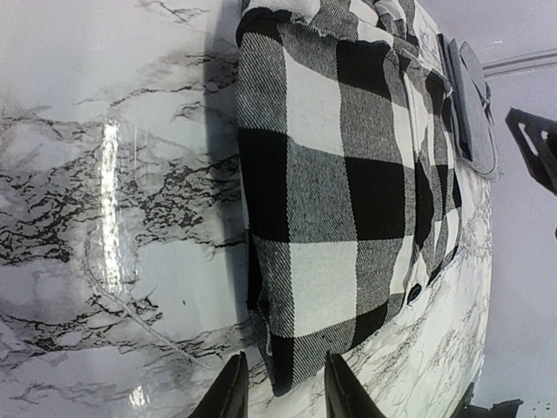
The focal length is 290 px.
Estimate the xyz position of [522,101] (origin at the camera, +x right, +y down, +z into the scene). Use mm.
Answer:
(574, -273, 508)

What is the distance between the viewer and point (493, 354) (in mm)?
549

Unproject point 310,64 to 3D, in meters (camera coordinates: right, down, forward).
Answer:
(0.012, -0.066, 0.117)

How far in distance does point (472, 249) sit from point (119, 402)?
48.1 centimetres

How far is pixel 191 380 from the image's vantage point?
109 millimetres

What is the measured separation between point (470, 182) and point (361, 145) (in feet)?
1.23

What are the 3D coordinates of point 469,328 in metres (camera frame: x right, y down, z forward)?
(0.322, 0.197, 0.414)

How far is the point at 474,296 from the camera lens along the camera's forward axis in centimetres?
42.5

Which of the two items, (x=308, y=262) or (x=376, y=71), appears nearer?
(x=308, y=262)

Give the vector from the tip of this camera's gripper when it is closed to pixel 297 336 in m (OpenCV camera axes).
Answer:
(0.004, -0.005, 0.017)

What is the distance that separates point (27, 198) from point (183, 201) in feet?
0.20

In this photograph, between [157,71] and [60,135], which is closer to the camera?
[60,135]

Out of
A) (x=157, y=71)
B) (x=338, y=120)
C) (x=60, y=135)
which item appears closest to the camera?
(x=60, y=135)

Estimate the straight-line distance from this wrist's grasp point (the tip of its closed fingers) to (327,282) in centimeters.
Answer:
4.1

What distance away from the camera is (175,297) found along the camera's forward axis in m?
0.11

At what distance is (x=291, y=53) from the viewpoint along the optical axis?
110mm

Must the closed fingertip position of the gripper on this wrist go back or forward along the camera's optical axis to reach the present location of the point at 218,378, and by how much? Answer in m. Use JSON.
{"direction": "back", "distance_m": 0.018}

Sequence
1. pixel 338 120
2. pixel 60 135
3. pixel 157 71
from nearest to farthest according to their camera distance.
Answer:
pixel 60 135 < pixel 157 71 < pixel 338 120

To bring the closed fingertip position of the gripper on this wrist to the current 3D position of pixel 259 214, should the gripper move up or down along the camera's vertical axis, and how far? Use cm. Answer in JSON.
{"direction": "up", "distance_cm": 5.3}

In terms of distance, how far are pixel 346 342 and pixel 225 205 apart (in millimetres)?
88

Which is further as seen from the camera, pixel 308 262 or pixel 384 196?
pixel 384 196

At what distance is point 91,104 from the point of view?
3.44 inches

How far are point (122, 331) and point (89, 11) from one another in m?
0.13

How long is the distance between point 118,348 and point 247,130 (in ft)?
0.31

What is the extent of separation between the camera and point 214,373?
117 mm

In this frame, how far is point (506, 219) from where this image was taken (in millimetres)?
549

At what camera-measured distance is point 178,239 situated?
0.11 m
